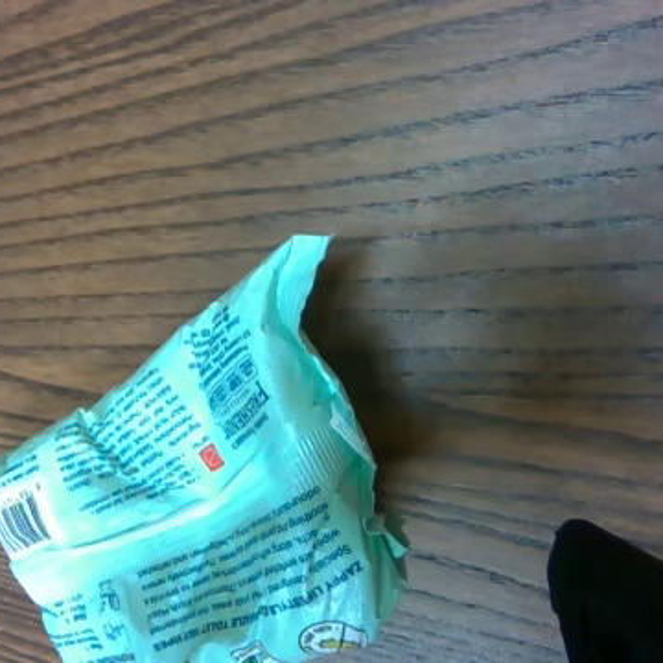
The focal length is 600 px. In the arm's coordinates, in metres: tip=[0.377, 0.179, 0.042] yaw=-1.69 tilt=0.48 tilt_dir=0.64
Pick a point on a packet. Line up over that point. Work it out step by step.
Packet: pixel (196, 479)
Going straight down, the gripper lands at: (290, 513)
Gap right in the image ≈ -0.021 m
Gap up in the image ≈ 0.001 m
Image right, in the arm's axes = (cos(yaw), sin(yaw)) = (cos(-1.69), sin(-1.69)) = (-0.119, -0.993)
Image up, in the arm's axes = (-sin(yaw), cos(yaw)) = (0.993, -0.119)
Move = gap right × image right + gap up × image up = -0.021 × (-0.119, -0.993) + 0.001 × (0.993, -0.119) = (0.003, 0.021) m
Goal = tip + move = (0.377, 0.179) + (0.003, 0.021) = (0.380, 0.200) m
Length of the move = √(0.003² + 0.021²) = 0.021 m
Already lined up (within 0.02 m)? 0.021 ≥ 0.02, so no
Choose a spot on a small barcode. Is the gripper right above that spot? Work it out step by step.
Small barcode: pixel (15, 522)
Going straight down, the gripper lands at: (290, 513)
Gap right in the image ≈ -0.070 m
Gap up in the image ≈ -0.015 m
Image right, in the arm's axes = (cos(yaw), sin(yaw)) = (cos(-1.69), sin(-1.69)) = (-0.119, -0.993)
Image up, in the arm's axes = (-sin(yaw), cos(yaw)) = (0.993, -0.119)
Move = gap right × image right + gap up × image up = -0.070 × (-0.119, -0.993) + (-0.015) × (0.993, -0.119) = (-0.007, 0.071) m
Goal = tip + move = (0.377, 0.179) + (-0.007, 0.071) = (0.370, 0.250) m
Length of the move = √((-0.007)² + 0.071²) = 0.071 m
Lined up (within 0.02 m)? 0.071 ≥ 0.02, so no
